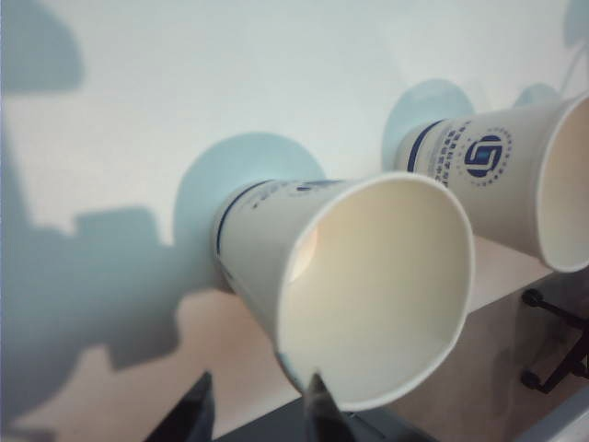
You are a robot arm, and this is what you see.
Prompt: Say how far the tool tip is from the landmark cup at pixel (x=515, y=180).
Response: 124 millimeters

